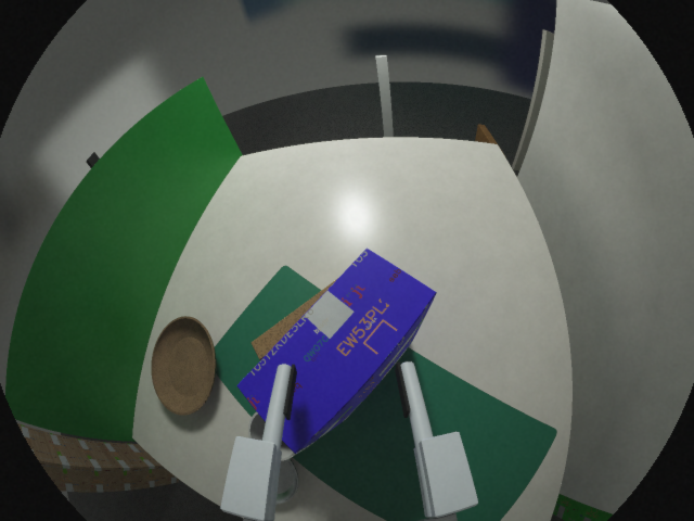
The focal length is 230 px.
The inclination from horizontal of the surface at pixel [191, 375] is 0 deg.
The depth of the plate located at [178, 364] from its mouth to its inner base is 24 millimetres.
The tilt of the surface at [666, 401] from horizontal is 90 deg.
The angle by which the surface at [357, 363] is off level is 0 deg.
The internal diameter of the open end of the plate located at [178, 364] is 195 millimetres.
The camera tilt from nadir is 33 deg.
